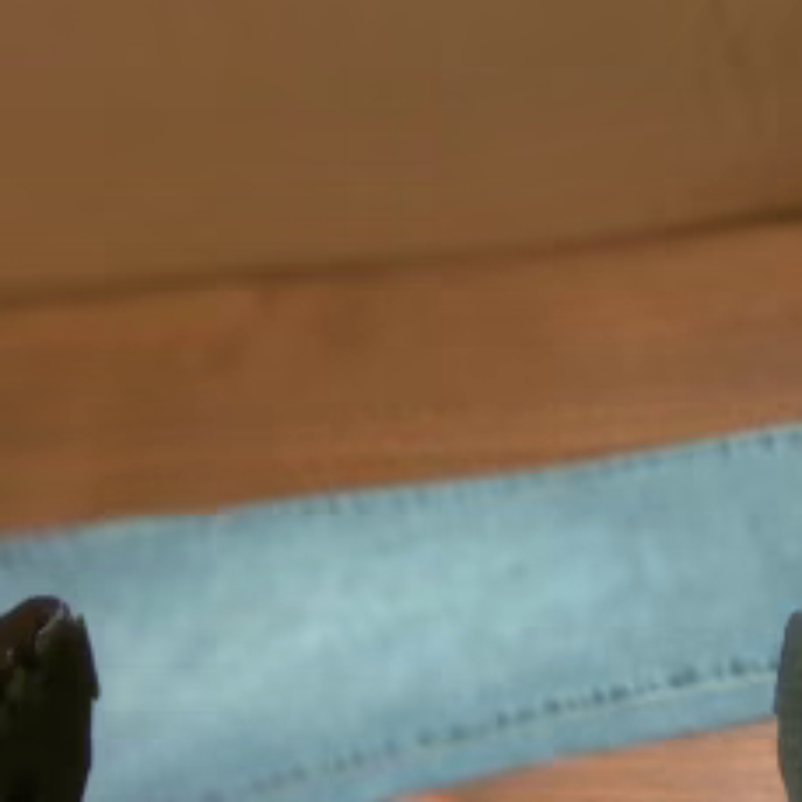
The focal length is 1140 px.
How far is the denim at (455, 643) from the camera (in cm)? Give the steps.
True size ~ 18.1 cm
Edges: (432, 483), (474, 775)
Apparent size = sqrt((474 - 432)**2 + (775 - 483)**2) = 295 px
Depth = focal length * true size / apparent size = 1140 * 18.1 / 295 = 69.9 cm
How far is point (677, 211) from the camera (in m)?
0.776
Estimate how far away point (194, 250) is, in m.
0.915
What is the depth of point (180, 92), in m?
0.726
